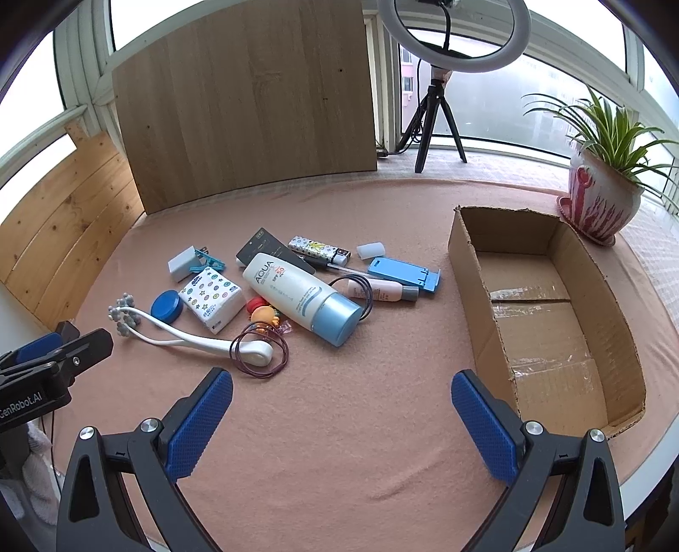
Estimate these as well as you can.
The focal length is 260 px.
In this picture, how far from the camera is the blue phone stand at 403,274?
The estimated depth of the blue phone stand at 403,274 from the camera is 27.5 cm.
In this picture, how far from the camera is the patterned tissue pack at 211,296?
The estimated depth of the patterned tissue pack at 211,296 from the camera is 25.9 cm.
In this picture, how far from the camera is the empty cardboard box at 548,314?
The estimated depth of the empty cardboard box at 548,314 from the camera is 22.6 cm.
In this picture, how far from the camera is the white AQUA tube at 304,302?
The estimated depth of the white AQUA tube at 304,302 from the camera is 24.0 cm.
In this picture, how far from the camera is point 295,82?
The estimated depth of point 295,82 from the camera is 34.4 cm.
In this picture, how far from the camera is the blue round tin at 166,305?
The estimated depth of the blue round tin at 166,305 from the camera is 28.0 cm.
